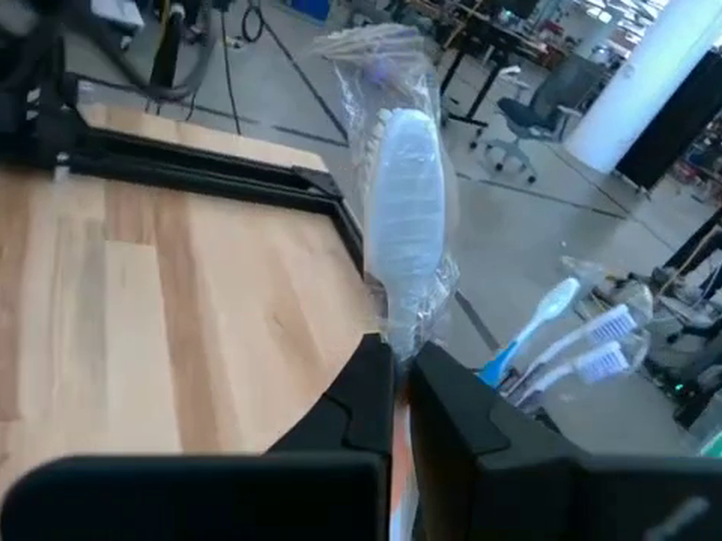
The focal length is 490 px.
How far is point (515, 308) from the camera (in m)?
2.525
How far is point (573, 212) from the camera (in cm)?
437.7
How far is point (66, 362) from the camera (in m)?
0.334
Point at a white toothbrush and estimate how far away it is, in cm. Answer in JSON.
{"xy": [406, 188], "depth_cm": 9.5}
